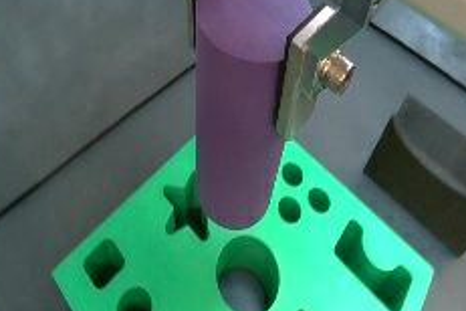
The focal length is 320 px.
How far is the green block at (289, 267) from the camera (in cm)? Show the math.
Real span ~ 31.9 cm
Edges: (57, 267), (430, 267)
Span in pixels = 430 - 57 = 373 px
Distance = focal length * real span / span in pixels = 320 * 31.9 / 373 = 27.4 cm
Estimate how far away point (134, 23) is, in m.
0.400
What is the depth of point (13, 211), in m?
0.326
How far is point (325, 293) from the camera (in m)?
0.260
